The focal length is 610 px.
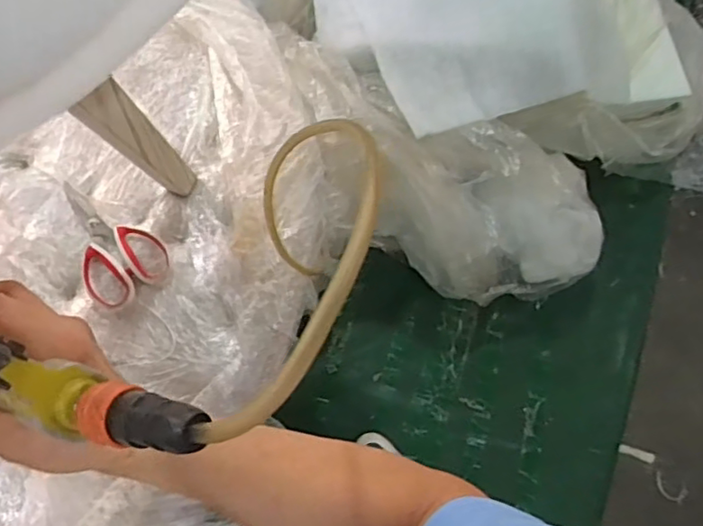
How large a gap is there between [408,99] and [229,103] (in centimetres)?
53.4

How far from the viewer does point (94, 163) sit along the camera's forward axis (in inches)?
30.43

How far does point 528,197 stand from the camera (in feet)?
4.439

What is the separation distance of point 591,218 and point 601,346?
31.7cm

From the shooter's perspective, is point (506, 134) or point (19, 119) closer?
point (19, 119)

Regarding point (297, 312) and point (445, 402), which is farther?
point (445, 402)

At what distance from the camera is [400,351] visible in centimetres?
143.5

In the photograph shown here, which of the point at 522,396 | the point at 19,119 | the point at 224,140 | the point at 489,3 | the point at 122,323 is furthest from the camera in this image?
the point at 522,396

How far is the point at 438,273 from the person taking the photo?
136.8 cm

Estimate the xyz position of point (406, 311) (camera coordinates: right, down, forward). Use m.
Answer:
(0.134, 0.116, 1.467)

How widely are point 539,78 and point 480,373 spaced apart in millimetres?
668

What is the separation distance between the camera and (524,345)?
1434mm

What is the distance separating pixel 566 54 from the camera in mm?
1238

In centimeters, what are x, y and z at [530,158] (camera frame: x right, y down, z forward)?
(37.8, -22.0, 128.5)

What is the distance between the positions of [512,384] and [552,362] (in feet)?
0.347

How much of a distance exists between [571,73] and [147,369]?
40.32 inches

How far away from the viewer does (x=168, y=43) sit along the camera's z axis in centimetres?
82.1

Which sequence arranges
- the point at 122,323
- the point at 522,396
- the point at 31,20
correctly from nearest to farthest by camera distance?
1. the point at 31,20
2. the point at 122,323
3. the point at 522,396

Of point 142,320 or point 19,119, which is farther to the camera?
point 142,320

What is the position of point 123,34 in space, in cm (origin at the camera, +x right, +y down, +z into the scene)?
(-15.5, -15.5, 41.2)

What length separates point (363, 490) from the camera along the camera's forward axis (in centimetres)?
40.7

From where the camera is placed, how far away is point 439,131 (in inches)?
48.10

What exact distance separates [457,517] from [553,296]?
117.1 cm
